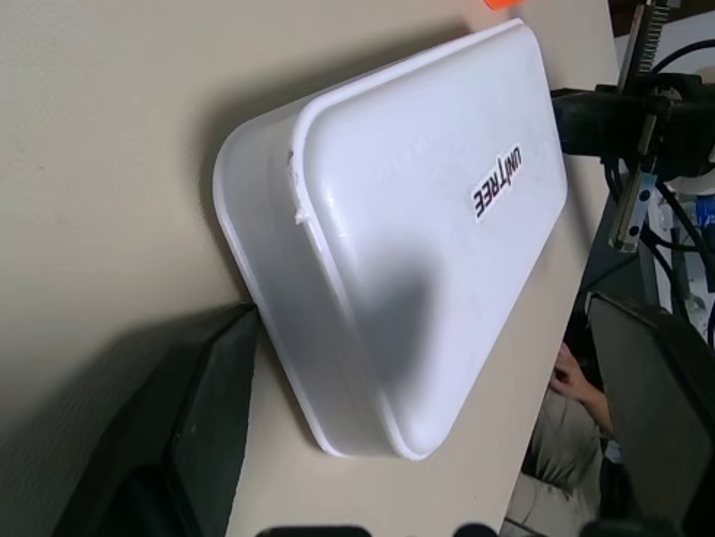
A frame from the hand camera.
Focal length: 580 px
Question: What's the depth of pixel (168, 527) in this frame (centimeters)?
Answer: 8

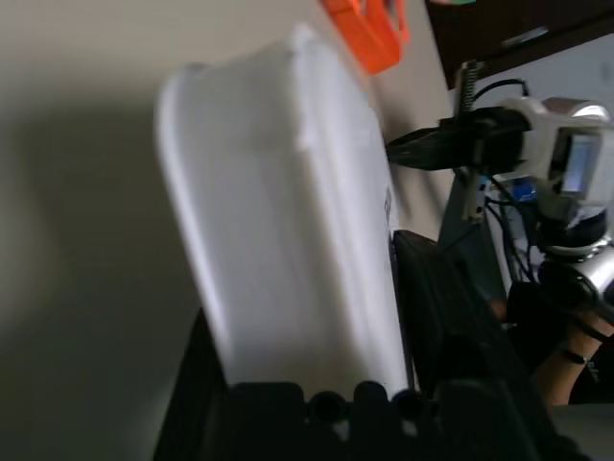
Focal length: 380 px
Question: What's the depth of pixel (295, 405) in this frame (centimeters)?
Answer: 6

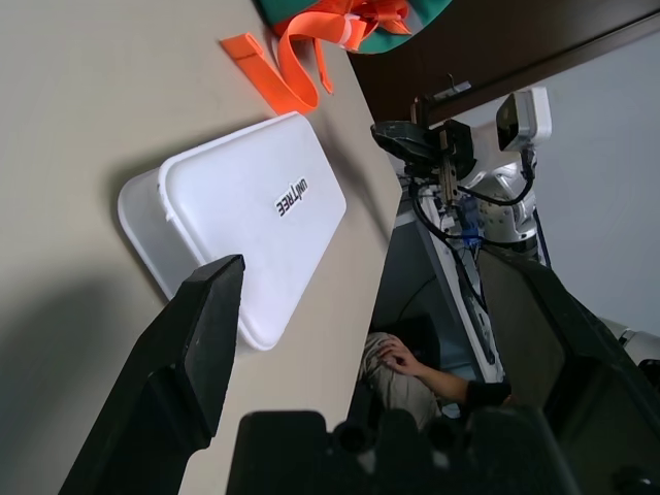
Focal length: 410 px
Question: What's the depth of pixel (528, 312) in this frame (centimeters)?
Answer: 9

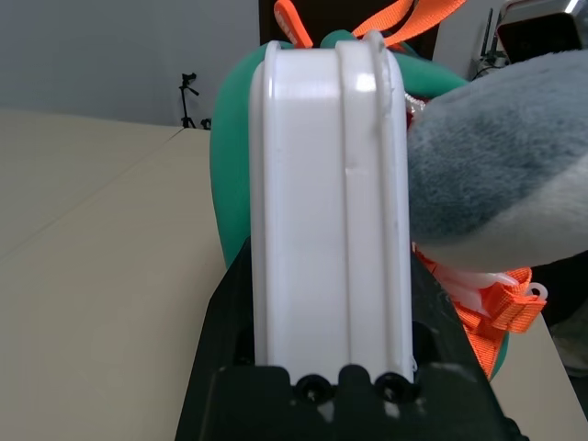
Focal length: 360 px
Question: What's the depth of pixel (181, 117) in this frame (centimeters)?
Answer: 249

